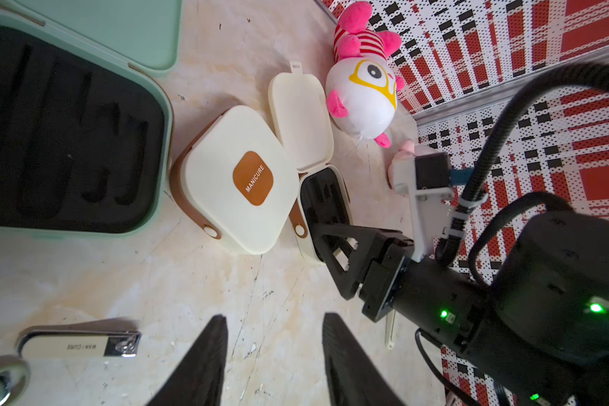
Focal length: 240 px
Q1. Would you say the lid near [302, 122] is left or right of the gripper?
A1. Right

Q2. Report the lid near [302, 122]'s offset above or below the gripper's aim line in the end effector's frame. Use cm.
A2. 2.4 centimetres up

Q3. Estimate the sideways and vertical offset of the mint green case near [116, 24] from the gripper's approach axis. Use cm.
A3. 10.8 centimetres left, 11.1 centimetres up

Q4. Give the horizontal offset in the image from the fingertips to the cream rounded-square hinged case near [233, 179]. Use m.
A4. 0.031 metres left

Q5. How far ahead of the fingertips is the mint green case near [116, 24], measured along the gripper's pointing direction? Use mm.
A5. 133 millimetres

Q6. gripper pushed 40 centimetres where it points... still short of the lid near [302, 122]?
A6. Nope

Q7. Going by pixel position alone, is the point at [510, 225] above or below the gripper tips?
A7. Above

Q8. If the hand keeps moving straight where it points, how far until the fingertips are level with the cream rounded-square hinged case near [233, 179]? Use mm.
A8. 113 millimetres

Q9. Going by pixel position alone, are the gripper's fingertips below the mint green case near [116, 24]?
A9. Yep

